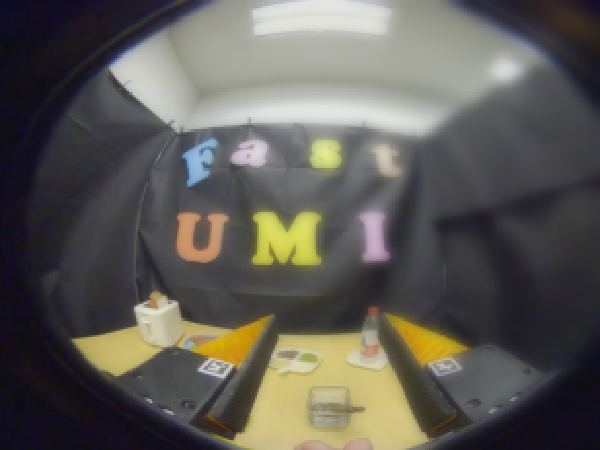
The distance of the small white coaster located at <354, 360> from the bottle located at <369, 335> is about 5 inches.
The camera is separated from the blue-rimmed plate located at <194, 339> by 21 inches.
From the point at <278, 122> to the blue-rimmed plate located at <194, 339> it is 63 inches.
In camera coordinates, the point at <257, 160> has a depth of 46 inches.
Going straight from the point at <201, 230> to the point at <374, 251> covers 38 inches.
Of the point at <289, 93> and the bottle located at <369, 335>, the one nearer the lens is the bottle located at <369, 335>.
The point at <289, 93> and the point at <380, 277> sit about 104 inches from each other.
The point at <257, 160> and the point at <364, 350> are 48 inches apart.
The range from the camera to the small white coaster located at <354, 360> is 19 inches.
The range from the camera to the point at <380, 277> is 39 inches.
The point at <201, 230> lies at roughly 41 inches from the camera.
